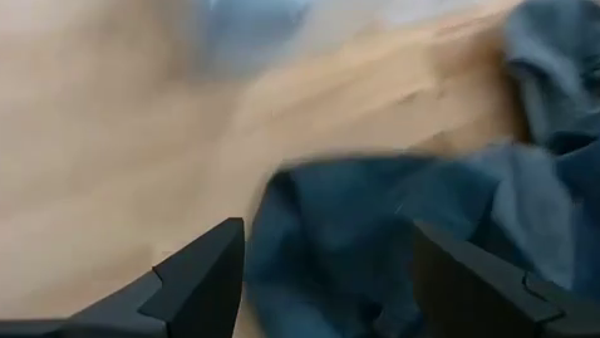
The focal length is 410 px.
Query: Please give distance of pixel (x=52, y=169) from pixel (x=264, y=297). Use inches. Return JSON.
Result: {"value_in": 6.2}
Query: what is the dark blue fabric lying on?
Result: a tan, wood-looking surface
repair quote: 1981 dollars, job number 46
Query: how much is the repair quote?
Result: 1981 dollars
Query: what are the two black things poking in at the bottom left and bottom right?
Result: the gripper's fingers
Query: Out of the point at (x=355, y=241) and pixel (x=421, y=67), which is closer in? Return JSON.
Result: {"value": "point at (x=355, y=241)"}
Query: Which is more close to camera, pixel (x=546, y=234) or pixel (x=264, y=297)? Return JSON.
Result: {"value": "pixel (x=264, y=297)"}
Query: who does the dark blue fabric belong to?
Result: i can't tell who owns it from a photo.
